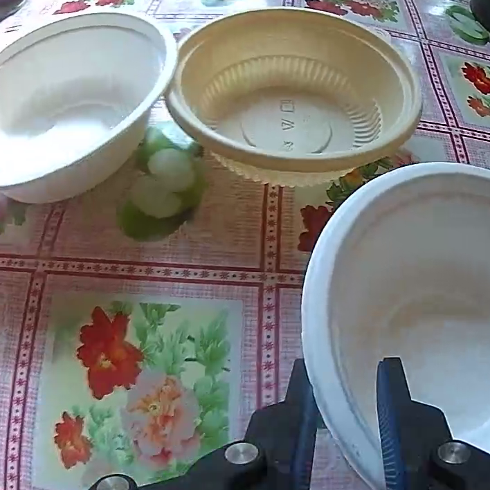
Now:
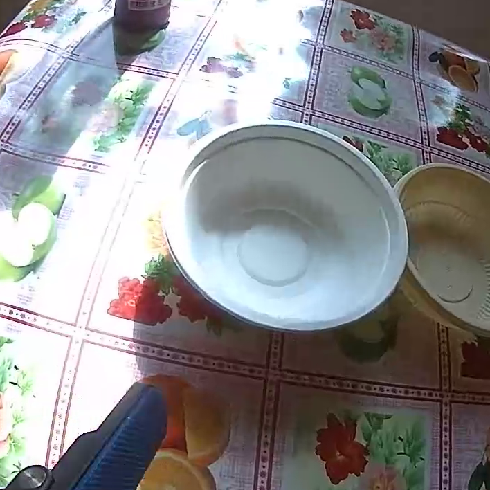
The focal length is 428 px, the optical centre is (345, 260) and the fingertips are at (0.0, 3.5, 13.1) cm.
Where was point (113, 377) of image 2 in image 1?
out of view
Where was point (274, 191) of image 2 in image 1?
[77, 85]
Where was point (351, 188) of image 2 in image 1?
[135, 50]
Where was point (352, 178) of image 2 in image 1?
[135, 40]
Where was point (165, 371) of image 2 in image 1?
out of view
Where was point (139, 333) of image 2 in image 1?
out of view
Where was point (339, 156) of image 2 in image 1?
[123, 25]
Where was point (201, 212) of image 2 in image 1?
[4, 120]
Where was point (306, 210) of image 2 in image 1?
[105, 93]
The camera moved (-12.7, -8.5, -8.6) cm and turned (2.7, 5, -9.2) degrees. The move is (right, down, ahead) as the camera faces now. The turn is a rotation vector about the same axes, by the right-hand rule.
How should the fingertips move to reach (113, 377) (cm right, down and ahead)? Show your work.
In image 1: out of view, so can't triangulate
Depth ≈ 21.5 cm
Right of the camera ≈ -13.4 cm
Down from the camera ≈ 6.8 cm
From the fingertips = (right, down, depth) - fingertips = (-13.4, 6.8, 21.5) - (0.0, 3.5, 13.1) = (-13.4, 3.3, 8.4) cm
If I closed now, would that point be between the fingertips? no
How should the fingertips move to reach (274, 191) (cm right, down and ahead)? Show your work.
In image 1: (77, 85)
Lens distortion: too large to triangulate
Depth ≈ 30.0 cm
Right of the camera ≈ -5.1 cm
Down from the camera ≈ -5.0 cm
From the fingertips = (right, down, depth) - fingertips = (-5.1, -5.0, 30.0) - (0.0, 3.5, 13.1) = (-5.1, -8.5, 16.9) cm
If I closed now, would that point be between the fingertips? no
